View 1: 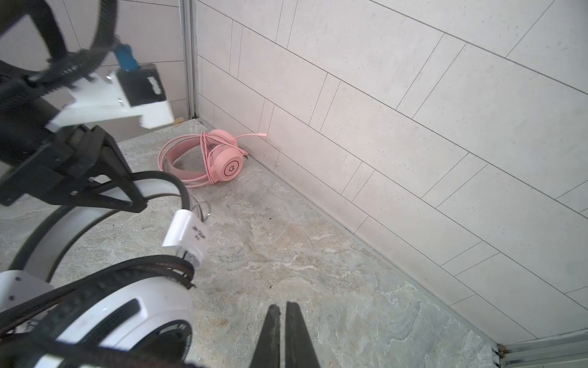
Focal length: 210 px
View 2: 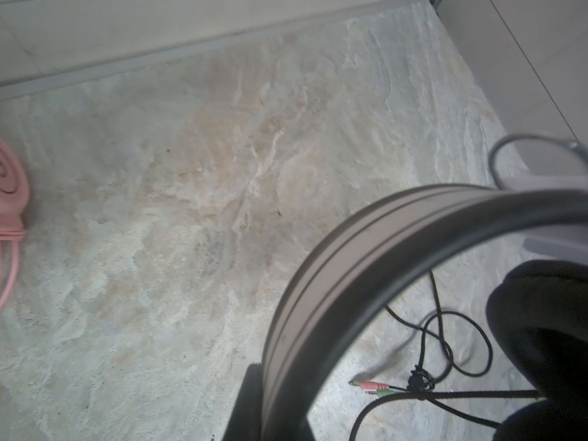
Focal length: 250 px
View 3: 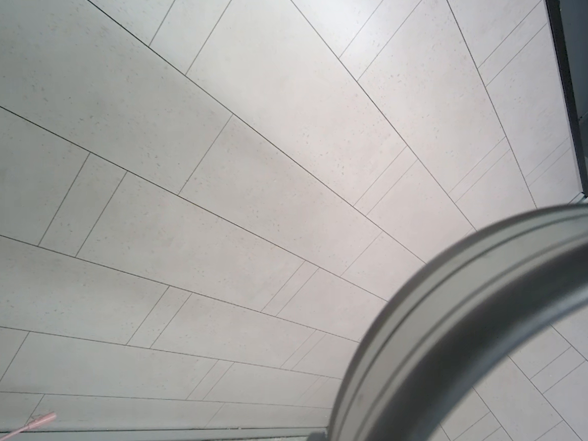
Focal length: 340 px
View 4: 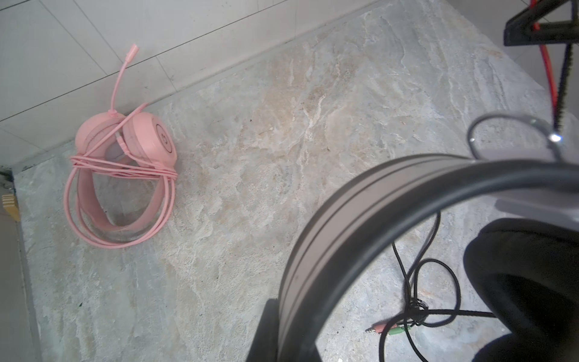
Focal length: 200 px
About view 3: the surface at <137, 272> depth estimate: 49.1 centimeters.
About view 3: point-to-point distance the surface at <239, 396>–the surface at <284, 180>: 51.9 centimeters.
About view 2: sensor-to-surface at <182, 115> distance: 35.5 centimeters.
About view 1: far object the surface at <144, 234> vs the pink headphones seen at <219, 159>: The pink headphones seen at <219, 159>.
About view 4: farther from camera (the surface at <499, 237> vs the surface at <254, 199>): The surface at <254, 199>.
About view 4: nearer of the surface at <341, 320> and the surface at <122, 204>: The surface at <341, 320>.
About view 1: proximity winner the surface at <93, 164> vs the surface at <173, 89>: The surface at <93, 164>.
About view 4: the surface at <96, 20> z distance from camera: 32.7 centimeters.
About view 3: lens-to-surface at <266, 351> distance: 70.1 centimeters.
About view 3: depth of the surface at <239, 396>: 75.9 centimeters.
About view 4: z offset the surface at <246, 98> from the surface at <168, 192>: 10.3 centimeters.
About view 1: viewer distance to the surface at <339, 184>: 60.9 centimeters.
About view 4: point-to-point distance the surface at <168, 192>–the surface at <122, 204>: 11.5 centimeters.
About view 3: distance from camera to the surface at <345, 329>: 76.0 centimeters.
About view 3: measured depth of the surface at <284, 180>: 48.5 centimeters.
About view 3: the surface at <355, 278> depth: 66.3 centimeters.
